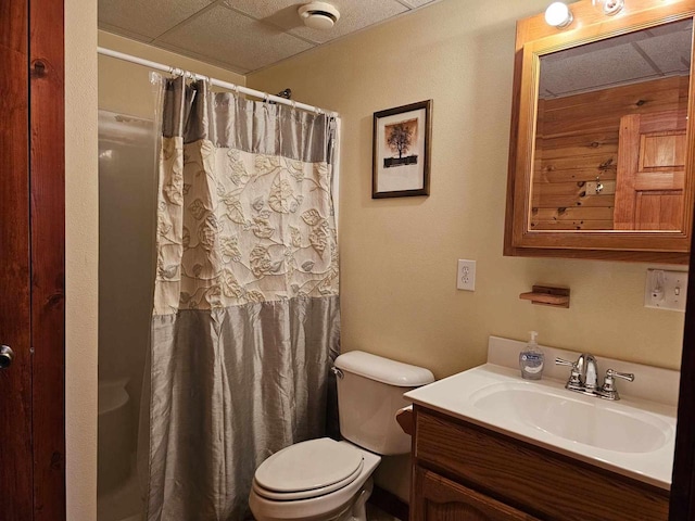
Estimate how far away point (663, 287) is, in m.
1.305
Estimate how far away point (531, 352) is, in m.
1.509
